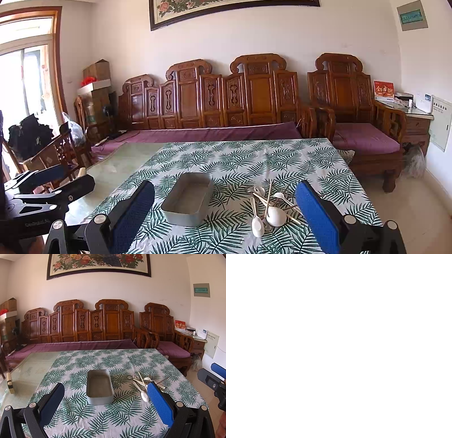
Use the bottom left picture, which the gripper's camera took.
point [151, 323] vs the table seen at [119, 432] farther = point [151, 323]
camera distance difference point [137, 312] vs the utensils seen at [144, 397] = 1.2 m
viewer distance to point [99, 322] = 1.5 m
closer: point [117, 278] or the leaf-print cloth seen at [89, 415] = the leaf-print cloth seen at [89, 415]
